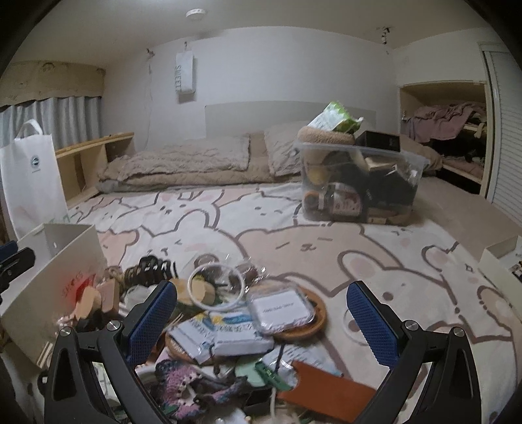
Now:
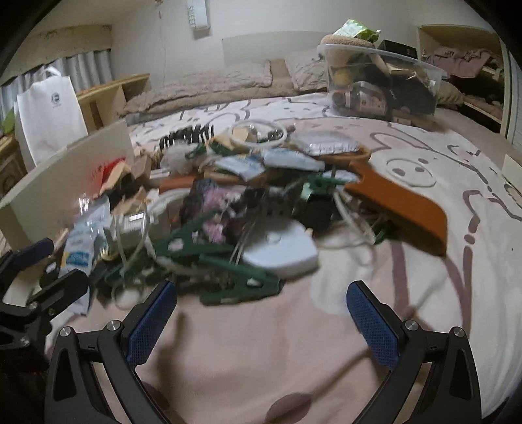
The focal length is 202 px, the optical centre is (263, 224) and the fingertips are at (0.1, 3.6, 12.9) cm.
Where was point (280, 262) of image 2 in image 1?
out of view
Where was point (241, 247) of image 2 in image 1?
out of view
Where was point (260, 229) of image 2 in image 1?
[210, 415]
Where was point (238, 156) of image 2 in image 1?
[196, 318]
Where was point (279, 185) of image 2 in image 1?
[229, 365]
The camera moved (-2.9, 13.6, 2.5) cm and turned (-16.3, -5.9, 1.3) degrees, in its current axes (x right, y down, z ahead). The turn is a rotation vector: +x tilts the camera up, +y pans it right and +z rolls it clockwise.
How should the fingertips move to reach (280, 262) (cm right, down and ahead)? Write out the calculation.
Same point in image 1: out of view, so can't triangulate
Depth ≈ 12.4 cm
Right of the camera = (x − centre x) × depth ÷ focal length = (280 − 263) × 12.4 ÷ 202 = 1.0 cm
Down from the camera = (y − centre y) × depth ÷ focal length = (262 − 224) × 12.4 ÷ 202 = 2.3 cm
From the fingertips = (right, down, depth) − fingertips = (1.0, 2.3, 12.4) − (0.1, 3.6, 12.9) = (0.9, -1.3, -0.5) cm
Would closing now pinch that exact spot? maybe
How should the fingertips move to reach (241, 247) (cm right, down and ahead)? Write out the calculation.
Same point in image 1: out of view, so can't triangulate
Depth ≈ 13.2 cm
Right of the camera = (x − centre x) × depth ÷ focal length = (241 − 263) × 13.2 ÷ 202 = -1.4 cm
Down from the camera = (y − centre y) × depth ÷ focal length = (247 − 224) × 13.2 ÷ 202 = 1.5 cm
From the fingertips = (right, down, depth) − fingertips = (-1.4, 1.5, 13.2) − (0.1, 3.6, 12.9) = (-1.5, -2.1, 0.3) cm
Would closing now pinch that exact spot? no
